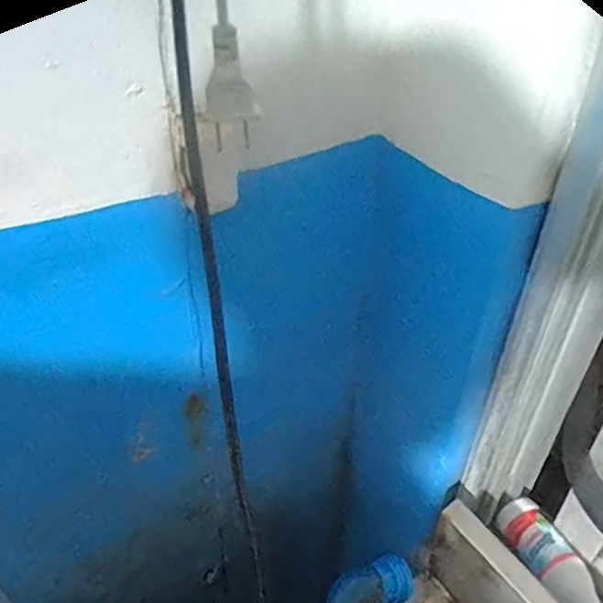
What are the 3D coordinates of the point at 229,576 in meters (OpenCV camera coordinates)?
(-0.081, 0.311, 0.662)

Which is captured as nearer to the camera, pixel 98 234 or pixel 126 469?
pixel 98 234

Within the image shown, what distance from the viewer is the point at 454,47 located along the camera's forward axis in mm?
440

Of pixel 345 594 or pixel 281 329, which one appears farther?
pixel 281 329

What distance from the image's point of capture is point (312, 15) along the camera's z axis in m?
0.368

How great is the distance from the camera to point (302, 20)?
36.7 centimetres

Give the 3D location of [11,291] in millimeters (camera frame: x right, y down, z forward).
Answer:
(-181, -6, 366)

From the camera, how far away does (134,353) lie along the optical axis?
46.4 centimetres

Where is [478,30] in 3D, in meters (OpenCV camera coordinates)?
(0.133, -0.203, 0.441)

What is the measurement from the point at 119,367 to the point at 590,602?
1.499ft

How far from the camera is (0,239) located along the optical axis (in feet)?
1.071

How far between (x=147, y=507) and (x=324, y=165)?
0.342 metres

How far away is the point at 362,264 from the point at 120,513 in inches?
12.25

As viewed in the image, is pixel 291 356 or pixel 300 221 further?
pixel 291 356

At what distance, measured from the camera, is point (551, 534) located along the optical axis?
557mm

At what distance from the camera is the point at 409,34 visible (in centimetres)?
41.5

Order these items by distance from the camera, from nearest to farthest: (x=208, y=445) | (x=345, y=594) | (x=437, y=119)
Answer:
(x=345, y=594), (x=437, y=119), (x=208, y=445)

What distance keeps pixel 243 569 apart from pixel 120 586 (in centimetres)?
15.3

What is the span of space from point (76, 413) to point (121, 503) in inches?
4.29

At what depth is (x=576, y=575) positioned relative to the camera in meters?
0.530

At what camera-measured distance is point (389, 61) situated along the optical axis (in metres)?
0.419

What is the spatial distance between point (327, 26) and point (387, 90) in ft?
0.253

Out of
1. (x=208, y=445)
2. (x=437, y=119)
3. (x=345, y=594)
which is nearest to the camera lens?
(x=345, y=594)
